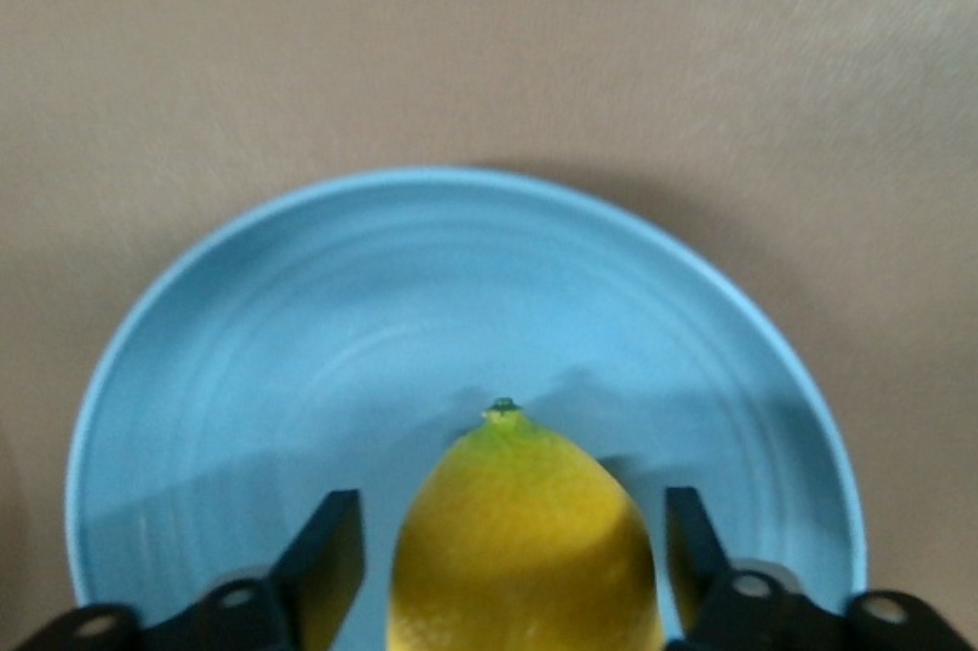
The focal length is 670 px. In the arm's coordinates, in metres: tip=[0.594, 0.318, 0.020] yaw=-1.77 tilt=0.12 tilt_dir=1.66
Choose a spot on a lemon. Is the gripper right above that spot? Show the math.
Lemon: pixel (520, 551)
Spot straight below the gripper: (514, 509)
Error right in the image ≈ 0.007 m
Error up in the image ≈ 0.009 m, ignoring height (the point only appears below the landing spot because of the viewpoint)
Image right, in the arm's axes = (cos(yaw), sin(yaw)) = (cos(-1.77), sin(-1.77)) = (-0.198, -0.980)
Image up, in the arm's axes = (-sin(yaw), cos(yaw)) = (0.980, -0.198)
Move = error right × image right + error up × image up = 0.007 × (-0.198, -0.980) + 0.009 × (0.980, -0.198) = (0.007, -0.009) m
Target = tip + move = (0.594, 0.318) + (0.007, -0.009) = (0.601, 0.309) m
Length of the move = √(0.007² + (-0.009)²) = 0.011 m
Lined up (within 0.02 m)? 0.011 < 0.02, so yes
